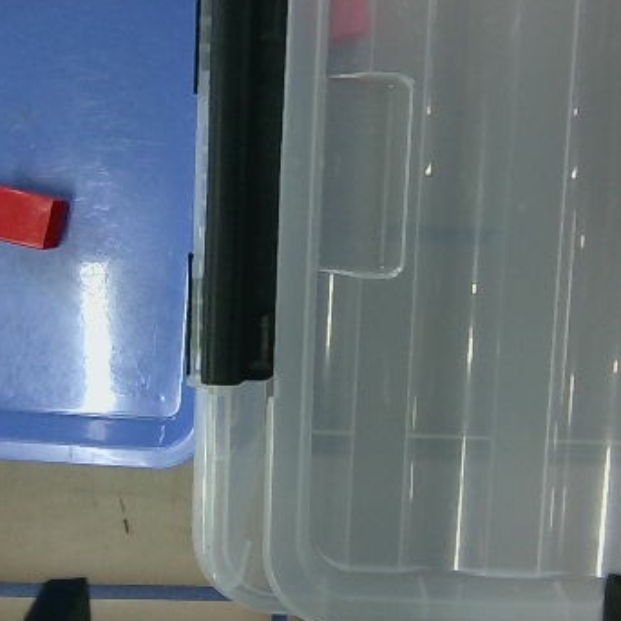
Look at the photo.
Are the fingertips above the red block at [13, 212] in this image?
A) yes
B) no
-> B) no
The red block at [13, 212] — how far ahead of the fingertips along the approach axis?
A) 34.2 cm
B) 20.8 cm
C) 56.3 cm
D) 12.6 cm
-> A) 34.2 cm
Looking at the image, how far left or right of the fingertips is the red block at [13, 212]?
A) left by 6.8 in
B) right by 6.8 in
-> A) left by 6.8 in
